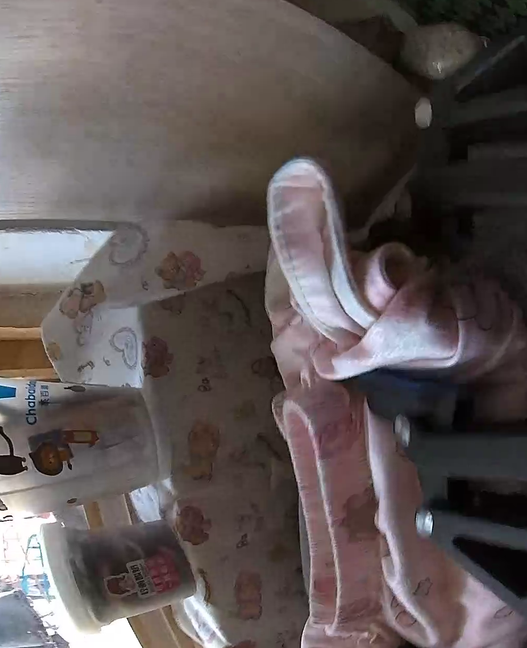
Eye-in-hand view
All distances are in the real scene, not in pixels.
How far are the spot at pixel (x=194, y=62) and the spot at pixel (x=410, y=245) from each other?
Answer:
146 millimetres
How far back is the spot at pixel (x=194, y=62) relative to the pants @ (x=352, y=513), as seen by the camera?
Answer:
27 millimetres
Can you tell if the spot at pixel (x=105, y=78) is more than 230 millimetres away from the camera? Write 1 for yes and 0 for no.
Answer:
0
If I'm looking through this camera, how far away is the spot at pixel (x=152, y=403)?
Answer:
209 millimetres
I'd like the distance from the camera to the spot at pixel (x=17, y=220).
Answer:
187 millimetres
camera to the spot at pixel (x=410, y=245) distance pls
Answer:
82 millimetres
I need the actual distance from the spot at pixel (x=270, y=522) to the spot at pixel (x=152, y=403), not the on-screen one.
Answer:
128 millimetres
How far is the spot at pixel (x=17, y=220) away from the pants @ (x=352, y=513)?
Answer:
283 millimetres
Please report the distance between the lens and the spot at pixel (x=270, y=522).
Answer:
213 millimetres
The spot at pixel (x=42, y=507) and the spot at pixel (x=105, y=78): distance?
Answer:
250 millimetres
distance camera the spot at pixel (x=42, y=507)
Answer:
139 millimetres
